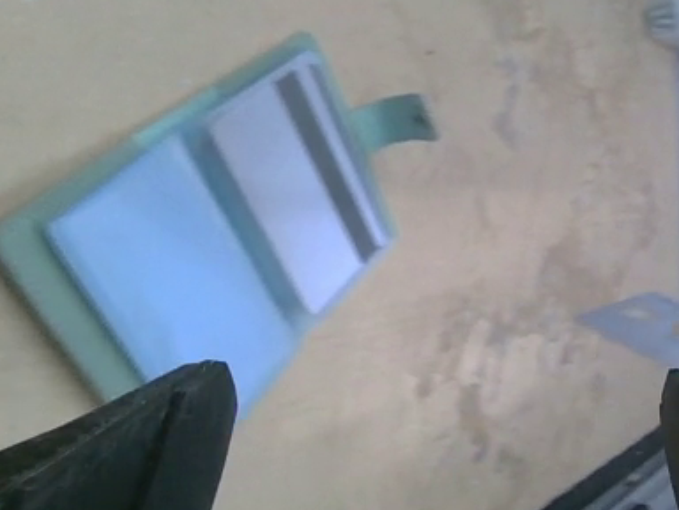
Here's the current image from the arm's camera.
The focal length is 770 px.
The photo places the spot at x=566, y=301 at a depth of 52.3 centimetres.
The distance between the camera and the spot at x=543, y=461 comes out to 49.6 centimetres.
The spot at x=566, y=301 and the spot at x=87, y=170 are 36.1 centimetres apart.
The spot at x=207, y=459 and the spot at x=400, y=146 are 25.7 centimetres apart.
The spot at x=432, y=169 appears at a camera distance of 40.1 centimetres.
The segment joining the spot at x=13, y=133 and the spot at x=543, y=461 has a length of 38.3 centimetres.
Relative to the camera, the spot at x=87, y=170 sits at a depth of 25.9 centimetres.
